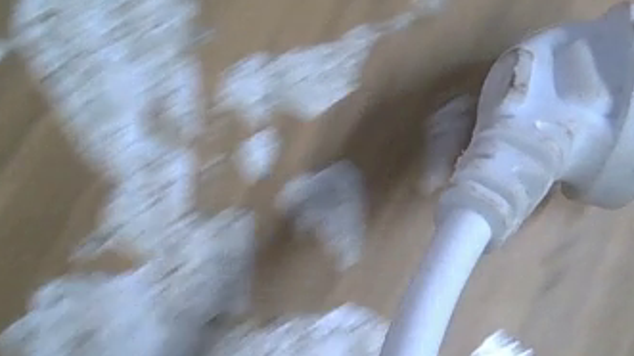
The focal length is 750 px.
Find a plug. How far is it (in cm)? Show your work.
Position in the image: (583, 108)
Edge pixels: (563, 25), (611, 208)
Size in the image = √((611 − 563)² + (208 − 25)²) = 189 px
Physical size ≈ 3.2 cm
Distance = focal length × physical size ÷ size in the image = 750 × 3.2 ÷ 189 = 12.7 cm
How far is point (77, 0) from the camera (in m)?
0.12
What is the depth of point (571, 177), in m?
0.12
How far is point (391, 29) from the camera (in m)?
0.14
